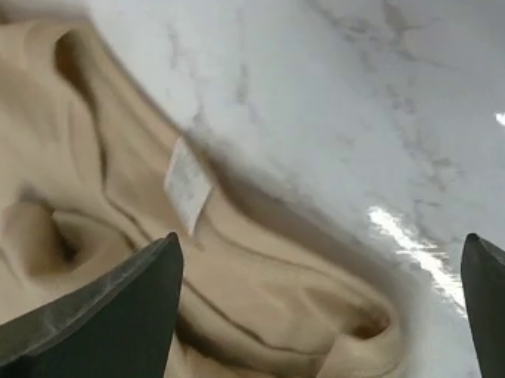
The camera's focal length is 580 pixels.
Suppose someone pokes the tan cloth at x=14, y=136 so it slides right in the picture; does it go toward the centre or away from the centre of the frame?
toward the centre
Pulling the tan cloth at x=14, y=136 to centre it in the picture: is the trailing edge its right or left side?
left
